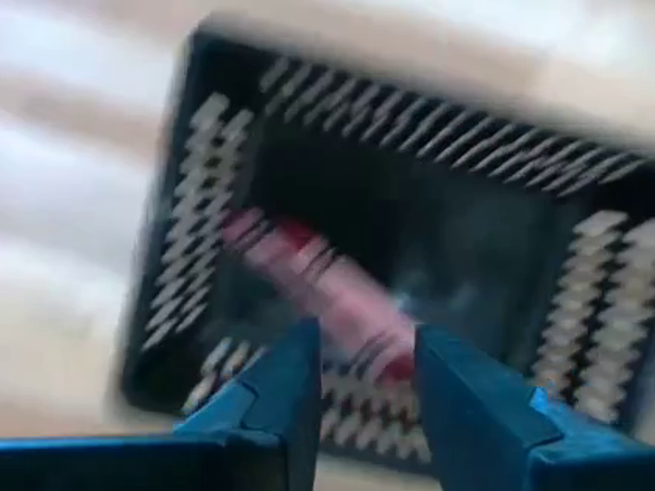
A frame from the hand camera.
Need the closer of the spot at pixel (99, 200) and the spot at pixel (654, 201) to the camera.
spot at pixel (654, 201)
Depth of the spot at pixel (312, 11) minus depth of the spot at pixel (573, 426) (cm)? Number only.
12.2
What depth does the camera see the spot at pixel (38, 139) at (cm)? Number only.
18.8
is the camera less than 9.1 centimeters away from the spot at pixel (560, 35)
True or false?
false
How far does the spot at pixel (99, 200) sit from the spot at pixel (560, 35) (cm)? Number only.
18.3
